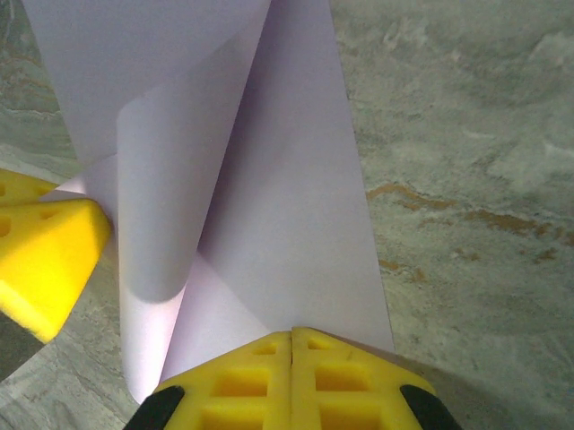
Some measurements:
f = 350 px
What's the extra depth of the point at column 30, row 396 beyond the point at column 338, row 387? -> ~15.2 centimeters
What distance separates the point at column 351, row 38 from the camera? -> ~6.7 centimeters
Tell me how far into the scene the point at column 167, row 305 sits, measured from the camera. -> ~11.2 centimeters
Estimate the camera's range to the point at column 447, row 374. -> ~7.5 centimeters
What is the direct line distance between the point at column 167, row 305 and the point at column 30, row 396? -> ~19.3 centimeters
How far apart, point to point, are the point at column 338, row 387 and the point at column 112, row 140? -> ~9.8 centimeters
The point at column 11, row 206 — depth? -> ~9.8 centimeters
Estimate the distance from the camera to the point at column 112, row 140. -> ~11.2 centimeters
